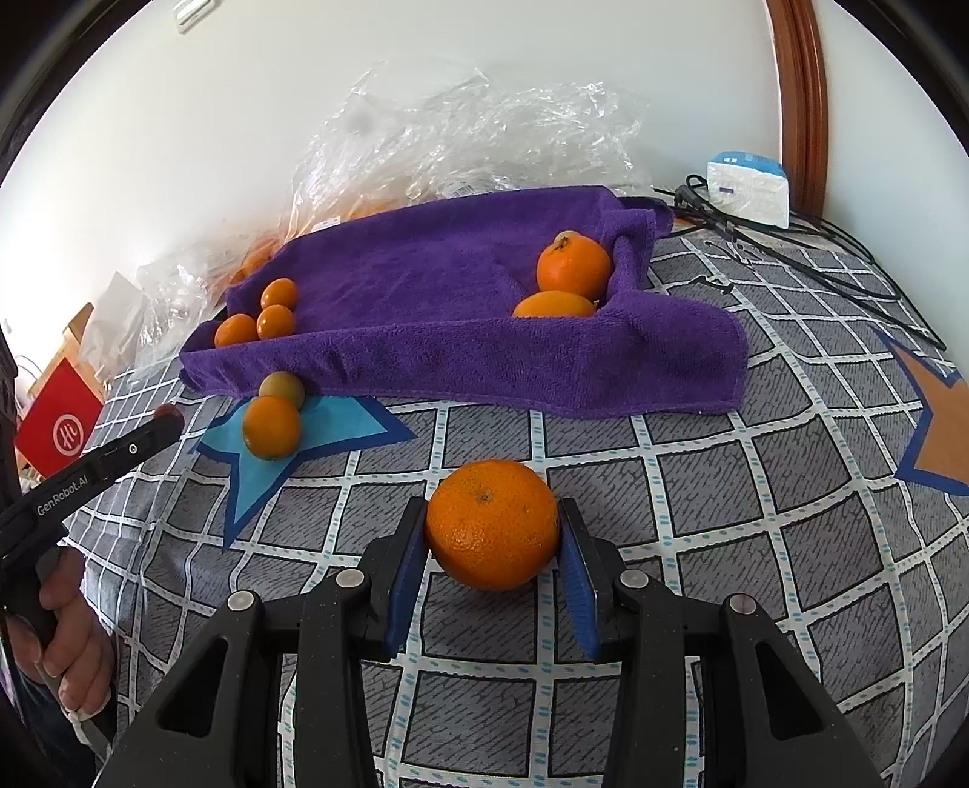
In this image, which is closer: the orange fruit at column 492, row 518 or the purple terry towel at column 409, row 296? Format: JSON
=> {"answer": "orange fruit"}
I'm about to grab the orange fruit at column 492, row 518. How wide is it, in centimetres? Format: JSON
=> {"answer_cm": 3.8}
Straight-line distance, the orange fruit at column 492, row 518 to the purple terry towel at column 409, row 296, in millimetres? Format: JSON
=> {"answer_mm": 194}
